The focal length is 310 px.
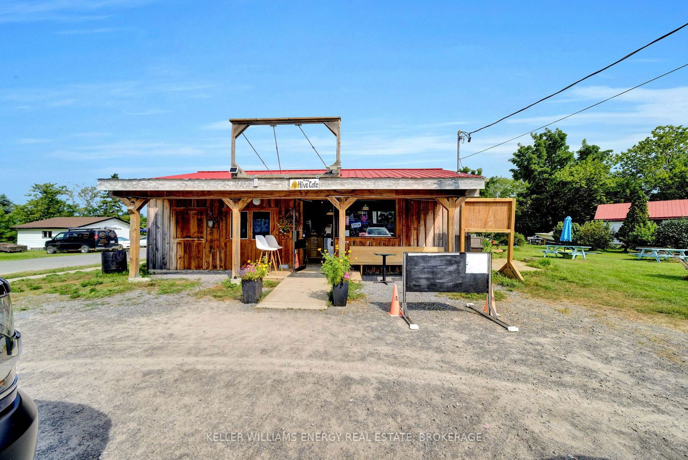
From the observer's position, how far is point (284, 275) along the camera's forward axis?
31.1 ft

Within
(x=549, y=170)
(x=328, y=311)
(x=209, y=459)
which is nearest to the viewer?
(x=209, y=459)

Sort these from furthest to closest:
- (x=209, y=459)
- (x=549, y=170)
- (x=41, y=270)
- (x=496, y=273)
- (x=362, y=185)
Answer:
(x=549, y=170) → (x=41, y=270) → (x=496, y=273) → (x=362, y=185) → (x=209, y=459)

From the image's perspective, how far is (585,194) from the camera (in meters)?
30.3

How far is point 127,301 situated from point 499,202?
9.86 metres

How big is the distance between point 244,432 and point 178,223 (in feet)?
32.7

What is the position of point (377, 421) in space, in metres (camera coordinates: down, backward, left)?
(1.62, -2.64, -0.28)

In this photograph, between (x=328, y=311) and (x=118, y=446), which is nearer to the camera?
(x=118, y=446)

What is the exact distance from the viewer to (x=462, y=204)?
900 cm

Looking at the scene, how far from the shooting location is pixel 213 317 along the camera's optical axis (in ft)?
18.2

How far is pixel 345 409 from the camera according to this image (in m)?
2.81

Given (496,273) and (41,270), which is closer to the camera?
(496,273)

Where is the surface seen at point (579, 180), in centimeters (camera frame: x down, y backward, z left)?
(-481, -3059, -2309)

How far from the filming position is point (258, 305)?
6.25 meters

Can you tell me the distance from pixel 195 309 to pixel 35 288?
530 cm

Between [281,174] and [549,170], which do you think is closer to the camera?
[281,174]

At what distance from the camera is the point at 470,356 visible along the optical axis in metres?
3.96

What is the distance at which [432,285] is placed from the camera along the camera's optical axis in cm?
554

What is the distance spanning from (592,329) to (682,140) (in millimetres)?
44434

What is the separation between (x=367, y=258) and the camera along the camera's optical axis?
983cm

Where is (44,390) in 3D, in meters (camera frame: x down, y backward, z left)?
(1.60, -3.12, 2.99)

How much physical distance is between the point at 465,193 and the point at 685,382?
18.8 ft

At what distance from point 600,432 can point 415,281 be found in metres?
3.23
